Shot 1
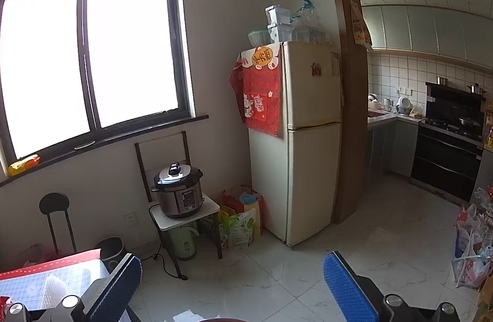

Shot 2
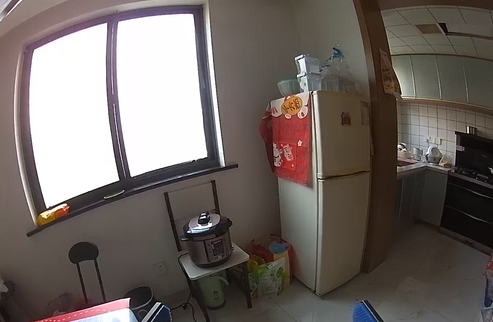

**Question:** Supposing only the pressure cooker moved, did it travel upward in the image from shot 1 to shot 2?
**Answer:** No

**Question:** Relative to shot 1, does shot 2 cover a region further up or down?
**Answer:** Up

